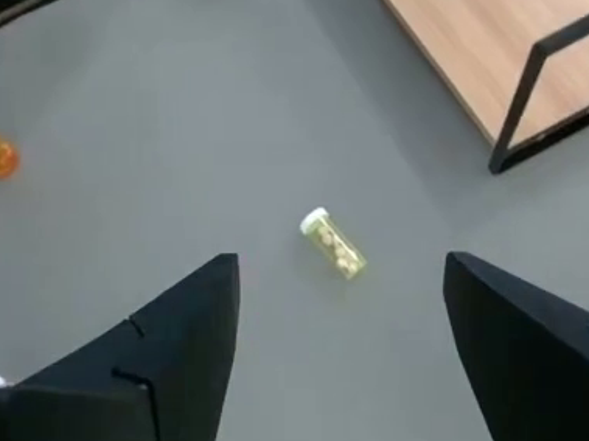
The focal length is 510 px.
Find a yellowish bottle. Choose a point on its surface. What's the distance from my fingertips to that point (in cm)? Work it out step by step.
Where the fingertips would meet: at (355, 281), depth ≈ 10.9 cm
Yellowish bottle: at (333, 246), depth ≈ 43.1 cm
Forward = object depth − fingertip depth = 43.1 − 10.9 = 32.2 cm
Right of the fingertips ≈ 1.3 cm
Down from the fingertips ≈ 2.5 cm
Total distance = √(forward² + right² + down²) = √(32.2² + 1.3² + 2.5²) = 32.3 cm
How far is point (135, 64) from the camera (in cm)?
55.1
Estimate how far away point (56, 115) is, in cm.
54.7
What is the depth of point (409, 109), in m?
0.47
